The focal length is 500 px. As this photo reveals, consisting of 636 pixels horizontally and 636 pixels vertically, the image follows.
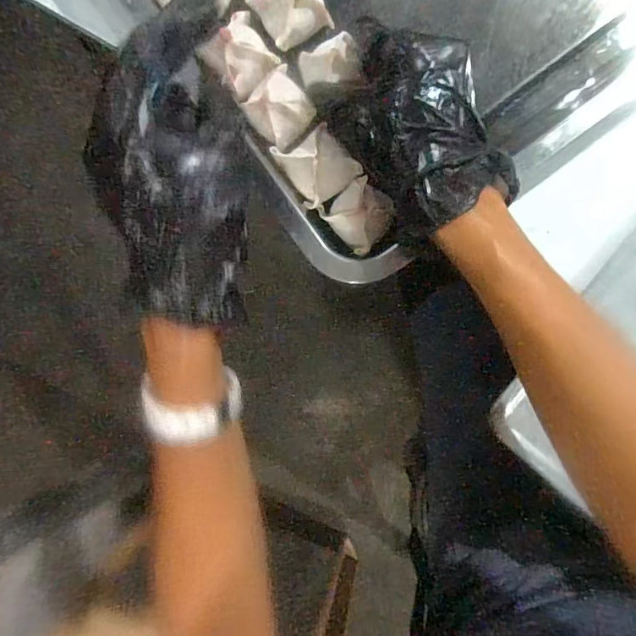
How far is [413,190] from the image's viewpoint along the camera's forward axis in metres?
0.26

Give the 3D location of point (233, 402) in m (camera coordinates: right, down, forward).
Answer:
(-0.045, 0.046, 0.277)

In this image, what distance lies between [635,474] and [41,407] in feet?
2.45

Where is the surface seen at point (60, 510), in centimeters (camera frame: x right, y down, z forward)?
(-36.6, 27.6, 73.8)

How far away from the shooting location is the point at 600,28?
0.33 metres

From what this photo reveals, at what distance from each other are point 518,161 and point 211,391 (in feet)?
0.73

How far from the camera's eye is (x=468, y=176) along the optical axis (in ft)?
0.83

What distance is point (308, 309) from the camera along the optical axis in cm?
98.7

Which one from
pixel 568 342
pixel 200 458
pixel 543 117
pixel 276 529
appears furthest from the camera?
pixel 276 529

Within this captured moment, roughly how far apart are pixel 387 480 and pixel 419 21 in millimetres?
827

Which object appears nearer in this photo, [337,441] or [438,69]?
[438,69]

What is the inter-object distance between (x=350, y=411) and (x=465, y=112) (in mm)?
797

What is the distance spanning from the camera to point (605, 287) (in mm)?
330

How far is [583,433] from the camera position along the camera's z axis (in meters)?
0.23

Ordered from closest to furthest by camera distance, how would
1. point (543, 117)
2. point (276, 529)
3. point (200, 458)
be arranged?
point (200, 458), point (543, 117), point (276, 529)

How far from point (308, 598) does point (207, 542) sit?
77.5 centimetres

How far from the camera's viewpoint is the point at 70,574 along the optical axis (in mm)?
731

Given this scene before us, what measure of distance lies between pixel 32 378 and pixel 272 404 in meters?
0.41

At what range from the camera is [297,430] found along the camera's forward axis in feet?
3.25

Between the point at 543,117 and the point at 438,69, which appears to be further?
the point at 543,117

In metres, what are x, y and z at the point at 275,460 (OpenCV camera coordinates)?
(-0.080, 0.275, 0.972)

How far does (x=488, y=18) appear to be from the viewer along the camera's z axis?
1.115ft

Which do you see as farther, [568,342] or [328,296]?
[328,296]
